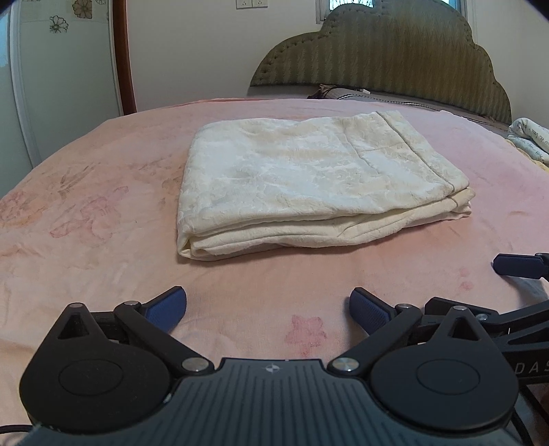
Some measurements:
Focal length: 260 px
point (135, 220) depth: 8 inches
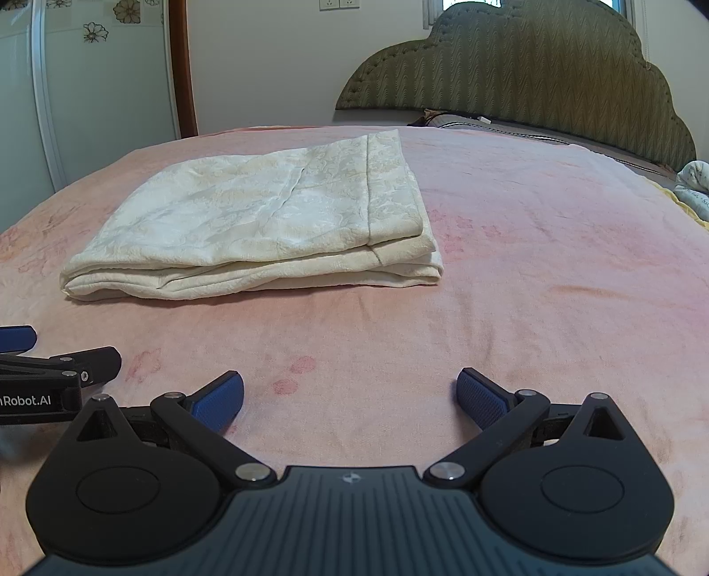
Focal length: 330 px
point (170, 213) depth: 9 inches
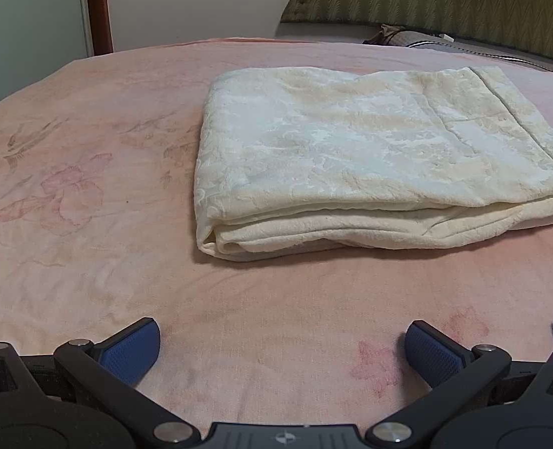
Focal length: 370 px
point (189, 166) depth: 10 inches
